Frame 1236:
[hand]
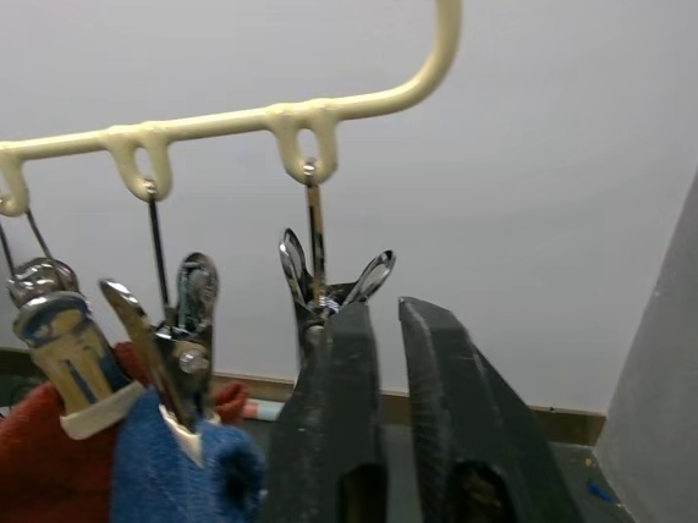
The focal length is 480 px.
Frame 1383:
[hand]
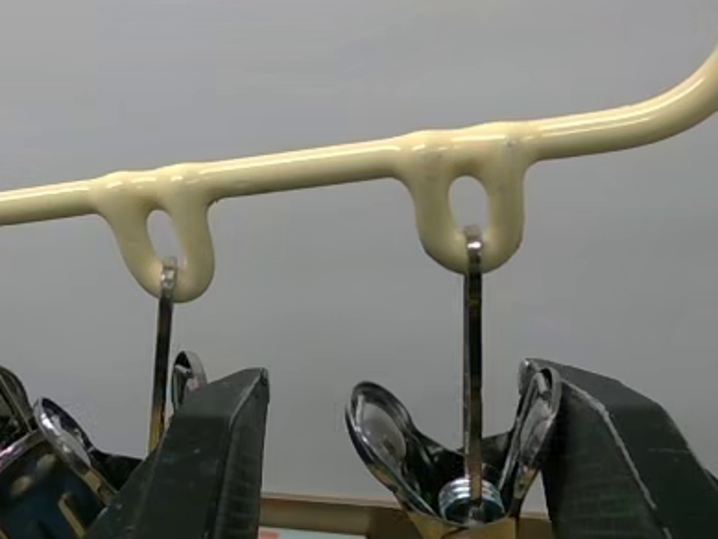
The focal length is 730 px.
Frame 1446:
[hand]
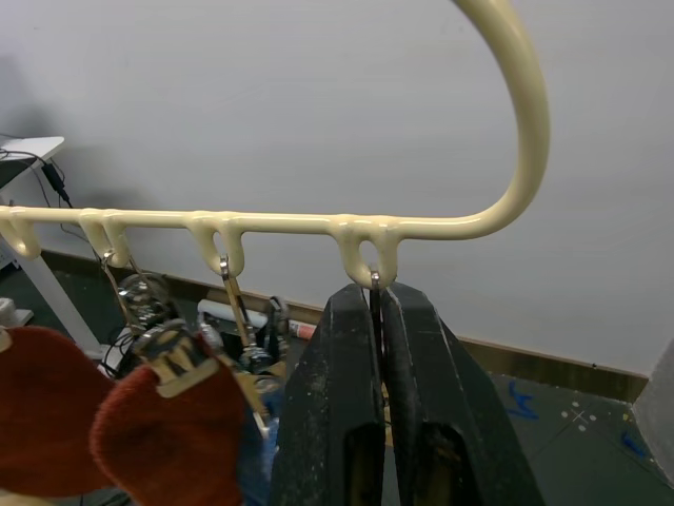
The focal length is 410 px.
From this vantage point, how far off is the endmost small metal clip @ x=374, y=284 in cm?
9.5

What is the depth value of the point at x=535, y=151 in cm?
7.3

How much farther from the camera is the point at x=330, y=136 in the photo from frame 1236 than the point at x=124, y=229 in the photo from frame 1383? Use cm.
3.6

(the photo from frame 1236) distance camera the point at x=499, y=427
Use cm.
6.7

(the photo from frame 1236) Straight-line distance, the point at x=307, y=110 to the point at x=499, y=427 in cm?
11.2

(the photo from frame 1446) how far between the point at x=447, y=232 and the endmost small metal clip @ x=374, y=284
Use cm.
2.0

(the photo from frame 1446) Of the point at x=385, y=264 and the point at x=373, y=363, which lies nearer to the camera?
point at x=373, y=363

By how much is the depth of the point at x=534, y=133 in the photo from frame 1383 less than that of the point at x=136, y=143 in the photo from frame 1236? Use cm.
5.3

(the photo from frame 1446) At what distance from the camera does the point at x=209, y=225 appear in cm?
10.9

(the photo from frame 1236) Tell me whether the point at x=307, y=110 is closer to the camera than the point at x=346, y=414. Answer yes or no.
No

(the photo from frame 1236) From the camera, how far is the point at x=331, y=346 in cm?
7.9

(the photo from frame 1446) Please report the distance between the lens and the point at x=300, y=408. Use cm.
6.3

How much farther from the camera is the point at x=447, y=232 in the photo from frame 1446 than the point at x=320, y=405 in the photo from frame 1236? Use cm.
2.4

